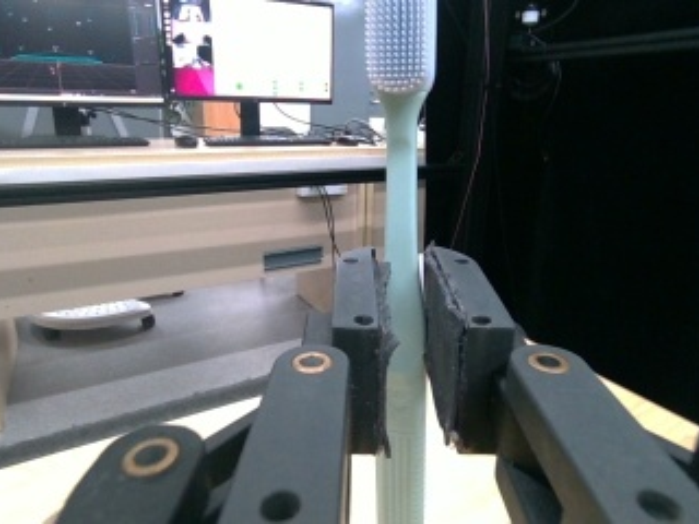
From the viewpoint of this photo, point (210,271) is 1508 millimeters away.
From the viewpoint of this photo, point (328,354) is 73 millimeters away.
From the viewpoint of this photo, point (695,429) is 416 millimeters away.
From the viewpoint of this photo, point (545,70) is 1318 millimeters away.
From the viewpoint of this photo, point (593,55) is 1193 millimeters away.
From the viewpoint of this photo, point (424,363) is 102 millimeters away.
